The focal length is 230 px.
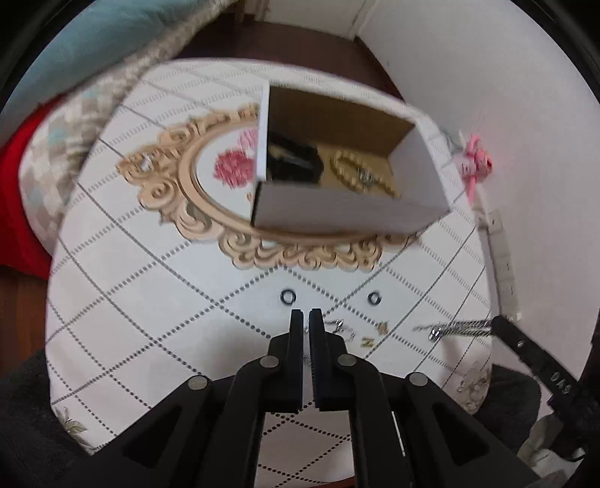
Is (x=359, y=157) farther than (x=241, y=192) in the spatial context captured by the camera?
Yes

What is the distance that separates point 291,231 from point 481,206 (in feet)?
2.765

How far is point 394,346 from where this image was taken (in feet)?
0.666

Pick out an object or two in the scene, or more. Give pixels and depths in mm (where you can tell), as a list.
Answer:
- white cardboard box (349, 216): 189 mm
- thin silver chain (338, 326)
- bead bracelet (360, 175)

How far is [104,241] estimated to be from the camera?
153 mm

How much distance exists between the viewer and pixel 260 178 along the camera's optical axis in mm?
134

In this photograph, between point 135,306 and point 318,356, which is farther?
point 135,306

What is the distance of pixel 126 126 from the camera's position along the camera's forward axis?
0.187 meters

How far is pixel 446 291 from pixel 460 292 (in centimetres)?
3.3

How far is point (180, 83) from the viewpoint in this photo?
0.737 feet

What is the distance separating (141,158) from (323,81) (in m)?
0.297

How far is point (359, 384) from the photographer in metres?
0.064

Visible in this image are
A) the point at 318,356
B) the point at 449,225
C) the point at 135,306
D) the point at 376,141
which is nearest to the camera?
the point at 318,356

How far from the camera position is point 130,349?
0.138 metres

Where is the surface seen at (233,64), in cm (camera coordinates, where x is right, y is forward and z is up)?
(-10.8, 26.2, 30.3)

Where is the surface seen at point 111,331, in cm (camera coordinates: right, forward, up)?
(-16.0, 13.6, -6.4)

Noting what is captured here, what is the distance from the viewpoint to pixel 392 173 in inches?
10.44

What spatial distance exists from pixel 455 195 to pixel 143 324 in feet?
1.439
